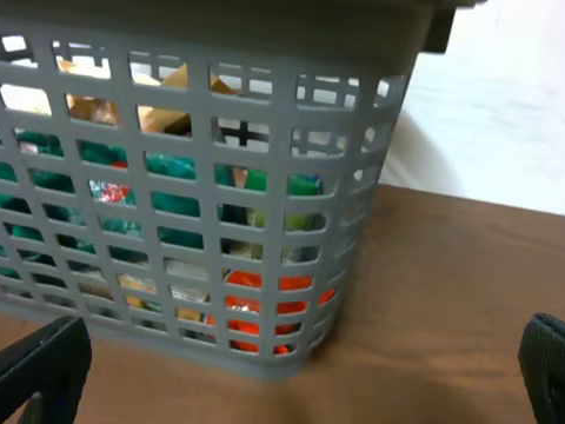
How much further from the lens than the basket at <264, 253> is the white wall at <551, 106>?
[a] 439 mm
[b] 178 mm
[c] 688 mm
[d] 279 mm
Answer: d
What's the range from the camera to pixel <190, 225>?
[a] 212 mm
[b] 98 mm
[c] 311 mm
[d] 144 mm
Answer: a
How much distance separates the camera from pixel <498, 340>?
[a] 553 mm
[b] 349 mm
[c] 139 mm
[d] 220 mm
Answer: b
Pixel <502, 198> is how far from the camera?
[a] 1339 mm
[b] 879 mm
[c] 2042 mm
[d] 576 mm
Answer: d
